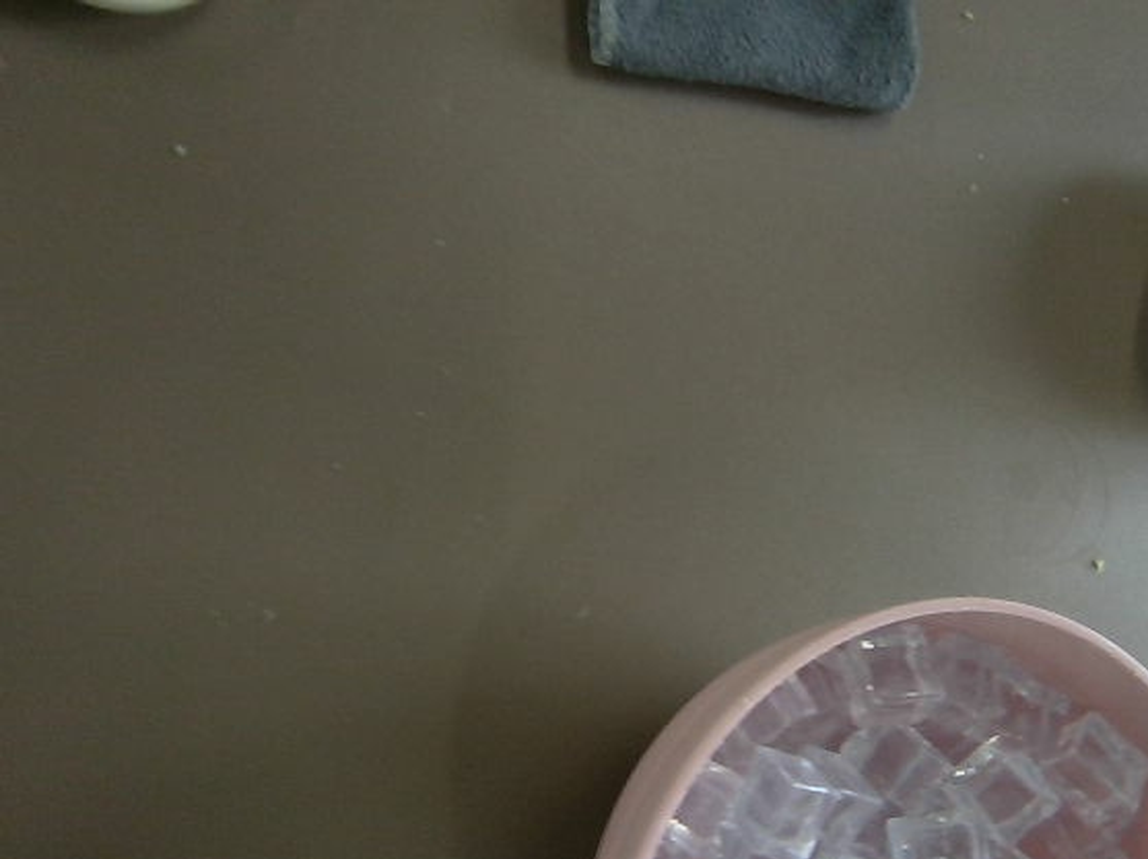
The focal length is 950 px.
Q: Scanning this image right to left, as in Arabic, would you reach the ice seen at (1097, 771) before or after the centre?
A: Before
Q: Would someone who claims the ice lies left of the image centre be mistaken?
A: Yes
